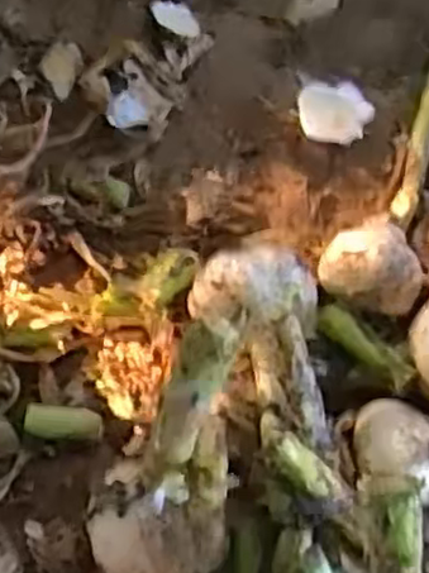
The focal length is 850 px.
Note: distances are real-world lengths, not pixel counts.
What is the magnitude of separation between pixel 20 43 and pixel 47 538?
0.257m

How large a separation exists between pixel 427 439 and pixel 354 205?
0.411ft

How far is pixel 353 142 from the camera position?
43.4 centimetres

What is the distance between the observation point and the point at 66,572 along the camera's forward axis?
373mm

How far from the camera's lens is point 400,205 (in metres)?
0.412

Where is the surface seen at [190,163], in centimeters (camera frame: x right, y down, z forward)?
(-1.2, -6.4, 43.4)

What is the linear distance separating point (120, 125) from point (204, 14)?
84 millimetres

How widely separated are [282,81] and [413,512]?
0.799ft

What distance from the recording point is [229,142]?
435 millimetres

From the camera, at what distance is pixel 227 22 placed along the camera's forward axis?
17.91 inches

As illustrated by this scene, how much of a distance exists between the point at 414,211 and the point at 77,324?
0.562 feet

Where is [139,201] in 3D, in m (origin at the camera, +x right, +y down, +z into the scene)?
(-0.038, -0.044, 0.430)

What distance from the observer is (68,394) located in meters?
0.398

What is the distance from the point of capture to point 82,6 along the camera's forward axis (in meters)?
0.459

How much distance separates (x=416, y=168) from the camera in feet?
1.387

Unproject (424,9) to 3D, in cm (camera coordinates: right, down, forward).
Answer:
(11.5, -15.1, 45.7)

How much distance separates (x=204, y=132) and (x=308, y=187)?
0.200 ft

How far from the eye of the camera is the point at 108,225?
42.3 cm
